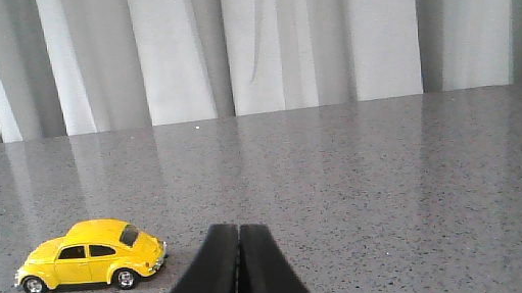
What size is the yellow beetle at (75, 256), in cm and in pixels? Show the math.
Physical size ~ 10.2 cm
Edges: (26, 260), (165, 249)
Apparent size = sqrt((165 - 26)**2 + (260 - 249)**2) = 139 px
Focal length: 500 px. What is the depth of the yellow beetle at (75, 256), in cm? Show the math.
Depth = focal length * physical size / apparent size = 500 * 10.2 / 139 = 36.7 cm
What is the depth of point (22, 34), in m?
0.754
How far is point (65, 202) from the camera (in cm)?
52.8
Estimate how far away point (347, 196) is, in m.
0.450
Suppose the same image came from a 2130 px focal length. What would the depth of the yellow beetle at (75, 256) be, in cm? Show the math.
Depth = focal length * physical size / apparent size = 2130 * 10.2 / 139 = 156.3 cm
